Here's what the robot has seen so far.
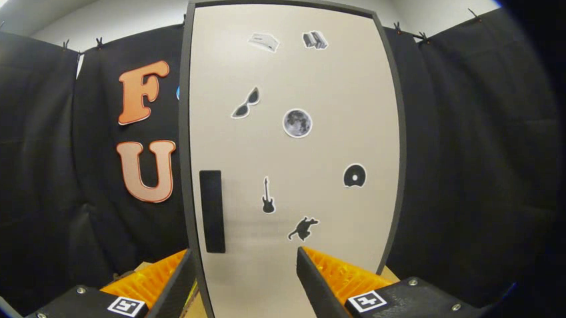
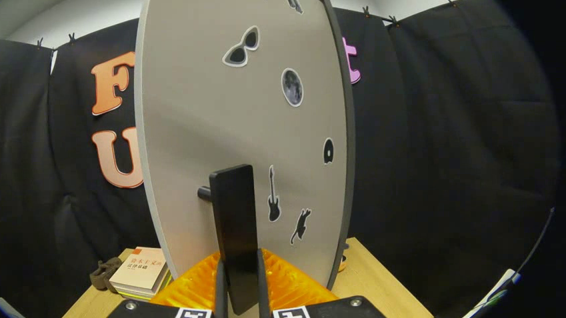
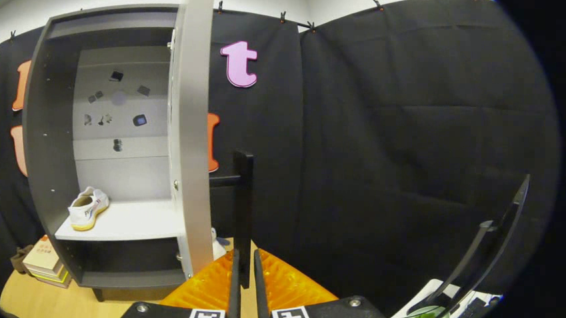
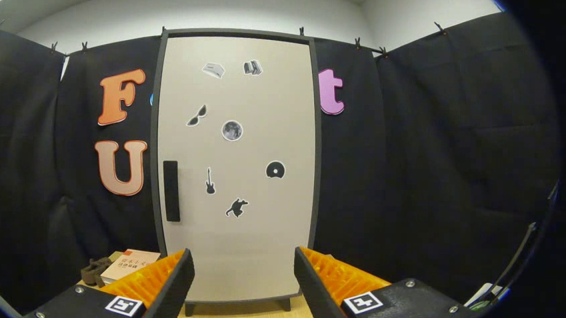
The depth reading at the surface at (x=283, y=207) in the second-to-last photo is 1043 mm.
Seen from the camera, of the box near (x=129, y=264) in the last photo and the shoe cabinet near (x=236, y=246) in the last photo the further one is the box.
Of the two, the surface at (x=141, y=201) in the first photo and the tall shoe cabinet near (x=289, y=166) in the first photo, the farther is the surface at (x=141, y=201) in the first photo.
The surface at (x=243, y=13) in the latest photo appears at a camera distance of 1007 mm.
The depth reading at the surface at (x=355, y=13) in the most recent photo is 1203 mm.
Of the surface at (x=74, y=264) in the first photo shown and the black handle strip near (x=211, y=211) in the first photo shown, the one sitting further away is the surface at (x=74, y=264) in the first photo shown.
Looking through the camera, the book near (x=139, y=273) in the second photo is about 468 mm away.
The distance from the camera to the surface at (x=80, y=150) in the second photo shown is 657 mm.
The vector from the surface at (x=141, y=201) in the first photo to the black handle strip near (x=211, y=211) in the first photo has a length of 765 mm.
